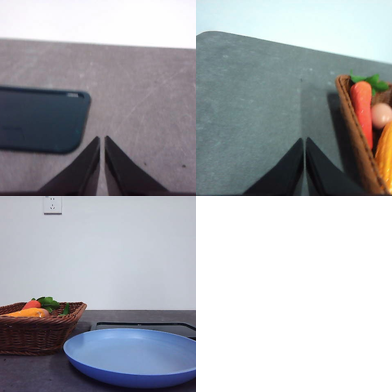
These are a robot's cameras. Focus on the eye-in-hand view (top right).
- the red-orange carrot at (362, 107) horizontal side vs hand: right
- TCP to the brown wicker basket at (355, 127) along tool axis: 11.9 cm
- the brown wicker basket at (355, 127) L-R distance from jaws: 6.8 cm to the right
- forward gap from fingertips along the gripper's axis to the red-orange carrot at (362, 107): 19.4 cm
